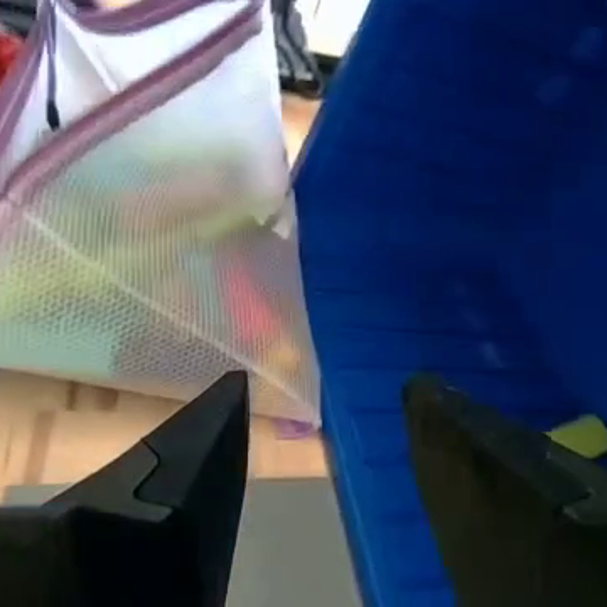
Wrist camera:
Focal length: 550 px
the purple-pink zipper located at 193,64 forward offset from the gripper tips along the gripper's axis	19.5 cm
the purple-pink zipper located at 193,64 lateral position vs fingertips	Left 5.4 cm
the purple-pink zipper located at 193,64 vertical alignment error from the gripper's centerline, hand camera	Up 7.2 cm
